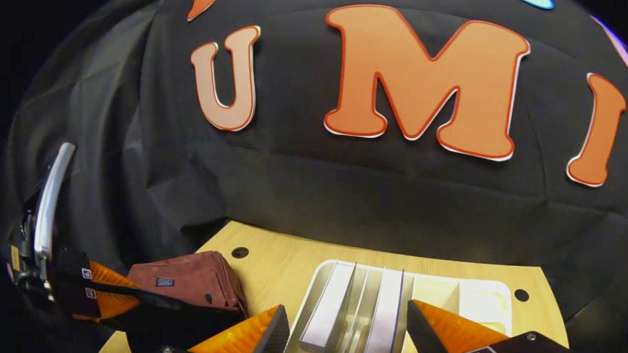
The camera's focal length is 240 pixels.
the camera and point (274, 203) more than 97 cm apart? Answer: no
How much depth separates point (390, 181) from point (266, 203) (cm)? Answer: 18.7 cm
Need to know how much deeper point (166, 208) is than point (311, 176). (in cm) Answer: 8.9 cm
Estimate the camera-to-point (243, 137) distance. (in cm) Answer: 56.0 cm
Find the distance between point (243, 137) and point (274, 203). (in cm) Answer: 22.1 cm
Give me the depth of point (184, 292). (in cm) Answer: 38.5 cm
